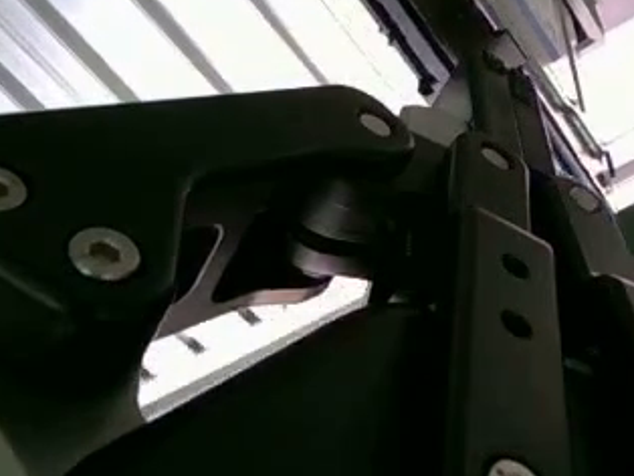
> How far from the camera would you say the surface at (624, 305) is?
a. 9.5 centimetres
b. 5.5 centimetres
a. 9.5 centimetres
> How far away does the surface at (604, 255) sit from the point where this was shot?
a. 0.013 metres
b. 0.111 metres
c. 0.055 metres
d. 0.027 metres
b. 0.111 metres
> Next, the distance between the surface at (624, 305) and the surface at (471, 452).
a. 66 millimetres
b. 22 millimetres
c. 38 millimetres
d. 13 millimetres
c. 38 millimetres
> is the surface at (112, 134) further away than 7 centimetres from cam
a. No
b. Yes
b. Yes
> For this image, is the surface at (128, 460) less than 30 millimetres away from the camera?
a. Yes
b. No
b. No
